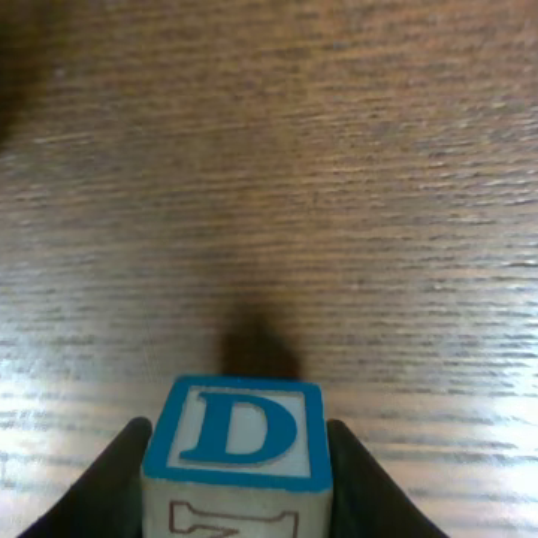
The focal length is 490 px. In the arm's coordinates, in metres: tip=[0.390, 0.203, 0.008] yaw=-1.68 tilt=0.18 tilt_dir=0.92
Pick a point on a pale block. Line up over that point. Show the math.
Pale block: pixel (235, 470)
Where the gripper would land: (243, 399)
Gap right in the picture ≈ 0.004 m
Gap up in the picture ≈ 0.012 m (measured in the arm's xy plane; from this camera angle, the point appears below the landing spot)
Picture right, in the arm's axes = (cos(yaw), sin(yaw)) = (cos(-1.68), sin(-1.68)) = (-0.109, -0.994)
Picture up, in the arm's axes = (-sin(yaw), cos(yaw)) = (0.994, -0.109)
Move = gap right × picture right + gap up × picture up = 0.004 × (-0.109, -0.994) + 0.012 × (0.994, -0.109) = (0.011, -0.005) m
New position = tip + move = (0.390, 0.203) + (0.011, -0.005) = (0.401, 0.198) m
Distance to move = √(0.011² + (-0.005)²) = 0.012 m
Lined up before moving (within 0.02 m)? 0.012 < 0.02, so yes
